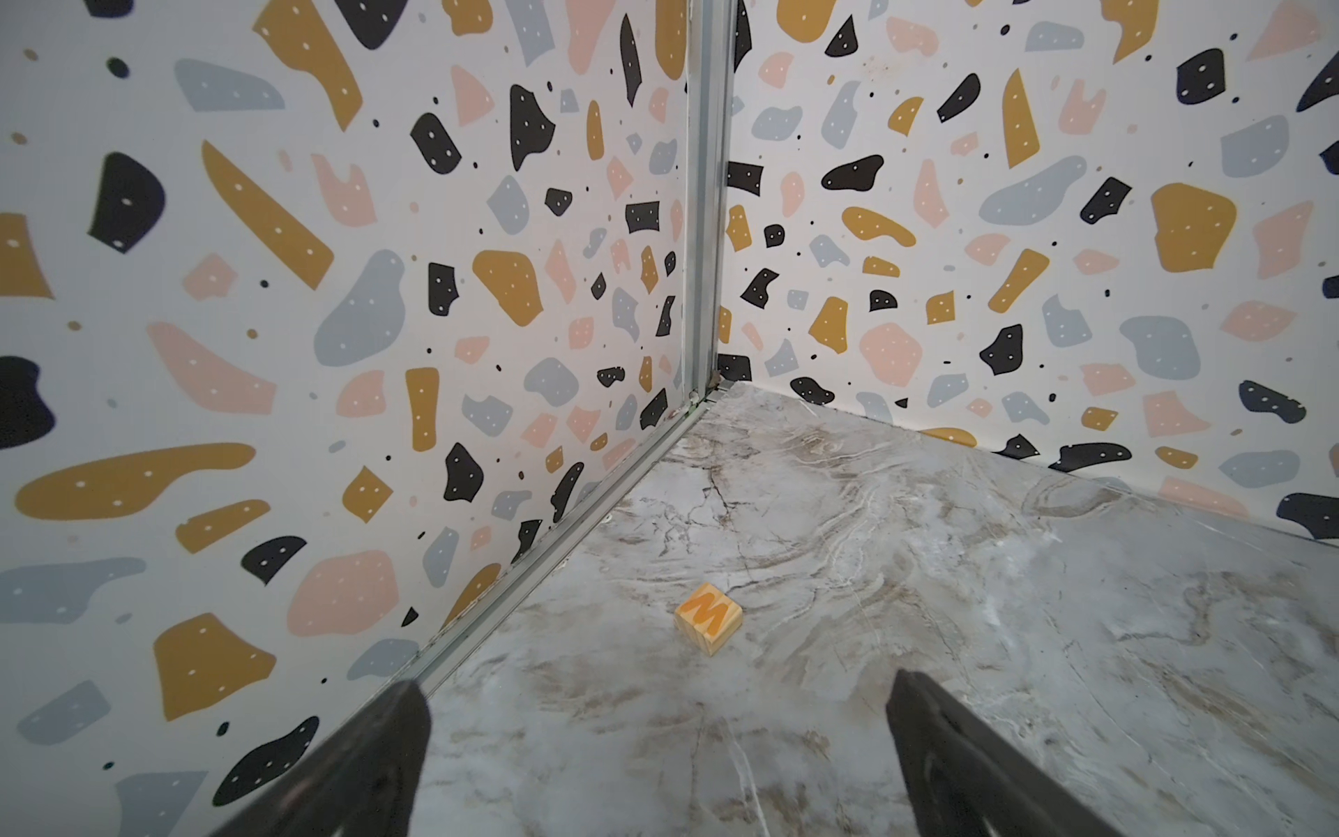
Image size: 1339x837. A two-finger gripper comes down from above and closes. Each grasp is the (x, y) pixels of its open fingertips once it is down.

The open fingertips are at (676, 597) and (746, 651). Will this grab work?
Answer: Yes

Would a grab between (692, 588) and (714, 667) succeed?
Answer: Yes

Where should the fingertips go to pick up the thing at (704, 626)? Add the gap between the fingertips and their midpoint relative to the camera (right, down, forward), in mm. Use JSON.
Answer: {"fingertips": [[679, 651], [734, 597]], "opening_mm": 52, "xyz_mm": [29, 107, 293]}

